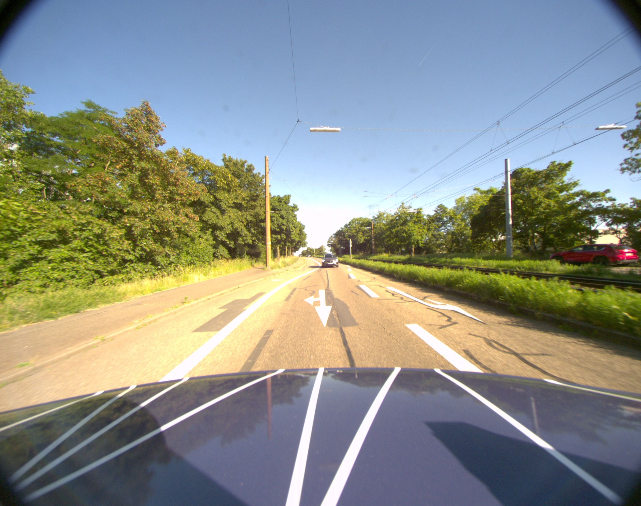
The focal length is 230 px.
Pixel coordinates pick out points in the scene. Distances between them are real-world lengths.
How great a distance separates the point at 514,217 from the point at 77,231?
120 ft

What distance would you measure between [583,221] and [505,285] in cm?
2953

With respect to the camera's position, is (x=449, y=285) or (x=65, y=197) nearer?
(x=449, y=285)

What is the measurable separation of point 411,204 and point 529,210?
20.4 metres

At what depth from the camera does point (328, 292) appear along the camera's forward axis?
29.7 ft

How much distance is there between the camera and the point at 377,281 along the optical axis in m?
12.0

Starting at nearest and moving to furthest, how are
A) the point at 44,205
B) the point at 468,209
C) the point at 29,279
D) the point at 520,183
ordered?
the point at 29,279 < the point at 44,205 < the point at 520,183 < the point at 468,209

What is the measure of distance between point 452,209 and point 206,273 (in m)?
56.8

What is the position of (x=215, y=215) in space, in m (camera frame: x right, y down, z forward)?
(-9.98, -3.76, 21.16)

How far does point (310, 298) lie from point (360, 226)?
229ft

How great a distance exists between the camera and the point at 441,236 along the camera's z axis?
2159 inches

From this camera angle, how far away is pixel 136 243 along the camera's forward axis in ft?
37.7

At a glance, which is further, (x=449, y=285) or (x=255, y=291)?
(x=255, y=291)

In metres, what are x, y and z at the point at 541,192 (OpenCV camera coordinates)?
(26.22, -7.47, 26.81)

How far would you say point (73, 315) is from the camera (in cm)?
616

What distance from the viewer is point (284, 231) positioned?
2779 cm

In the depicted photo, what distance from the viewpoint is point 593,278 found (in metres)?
9.98

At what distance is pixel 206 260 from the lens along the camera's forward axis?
1683 cm

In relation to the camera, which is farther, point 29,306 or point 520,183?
point 520,183

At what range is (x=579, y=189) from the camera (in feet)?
73.3

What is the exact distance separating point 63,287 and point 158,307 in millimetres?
3601

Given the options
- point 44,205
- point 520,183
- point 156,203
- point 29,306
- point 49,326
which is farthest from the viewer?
point 520,183

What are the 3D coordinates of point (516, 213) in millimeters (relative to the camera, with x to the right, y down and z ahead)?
(23198, -5004, 26822)
